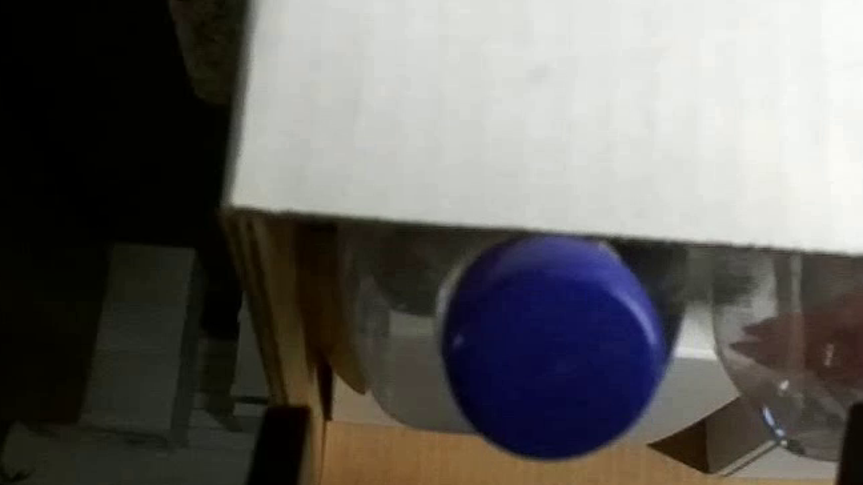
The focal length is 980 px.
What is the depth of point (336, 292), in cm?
27.3
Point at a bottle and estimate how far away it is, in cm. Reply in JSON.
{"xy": [510, 325], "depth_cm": 13.5}
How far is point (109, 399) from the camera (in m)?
3.155
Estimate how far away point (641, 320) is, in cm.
13.3
